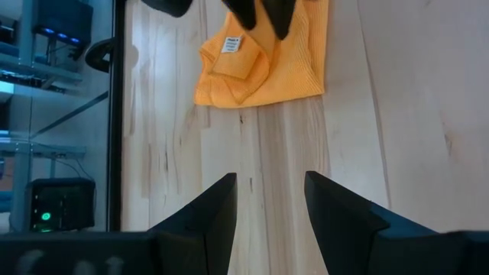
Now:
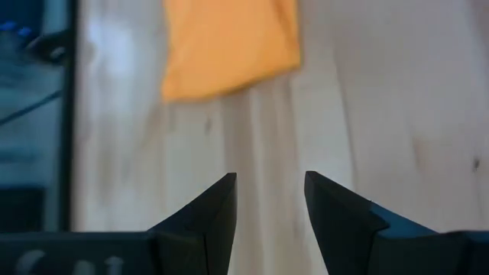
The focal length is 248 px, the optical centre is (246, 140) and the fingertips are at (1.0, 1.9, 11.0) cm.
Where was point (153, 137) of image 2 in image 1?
[190, 136]
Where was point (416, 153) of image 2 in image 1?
[447, 148]
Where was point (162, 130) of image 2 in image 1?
[199, 129]
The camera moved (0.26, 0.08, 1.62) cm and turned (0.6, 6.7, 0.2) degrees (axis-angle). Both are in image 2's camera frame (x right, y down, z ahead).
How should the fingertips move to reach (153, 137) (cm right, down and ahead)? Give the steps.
In image 1: (190, 136)
Lens distortion: small
Without the rotation = (190, 136) rotated by (-0.6, -6.7, -0.2) degrees = (159, 139)
Parallax in x = 159 - 153 = 6 px, too small to triangulate
Estimated depth ≈ 32.8 cm
Right of the camera = (x - centre x) · depth / focal length = (153 - 246) · 32.8 / 248 = -12.3 cm
Down from the camera = (y - centre y) · depth / focal length = (137 - 140) · 32.8 / 248 = -0.4 cm
Offset = (right, down, depth) - fingertips = (-12.3, -0.4, 32.8) - (1.0, 1.9, 11.0) = (-13.3, -2.3, 21.8) cm
Between the fingers? no
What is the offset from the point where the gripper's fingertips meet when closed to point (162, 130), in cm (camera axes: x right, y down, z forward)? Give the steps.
In image 1: (199, 129)
Lens distortion: small
Without the rotation = (199, 129) rotated by (-0.6, -6.7, -0.2) degrees = (168, 132)
Parallax in x = 168 - 162 = 6 px, too small to triangulate
Estimated depth ≈ 32.0 cm
Right of the camera = (x - centre x) · depth / focal length = (162 - 246) · 32.0 / 248 = -10.8 cm
Down from the camera = (y - centre y) · depth / focal length = (130 - 140) · 32.0 / 248 = -1.3 cm
Offset = (right, down, depth) - fingertips = (-10.8, -1.3, 32.0) - (1.0, 1.9, 11.0) = (-11.8, -3.2, 21.0) cm
Between the fingers? no
